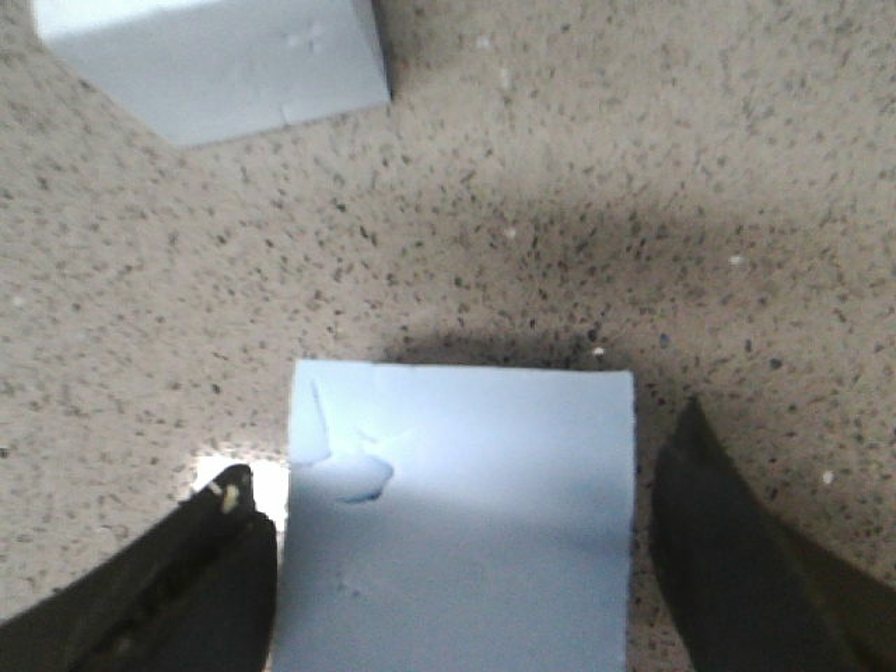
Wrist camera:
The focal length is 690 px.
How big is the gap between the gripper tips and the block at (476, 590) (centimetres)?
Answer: 1.3 centimetres
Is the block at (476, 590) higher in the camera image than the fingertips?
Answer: no
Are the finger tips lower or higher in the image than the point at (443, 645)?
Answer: higher
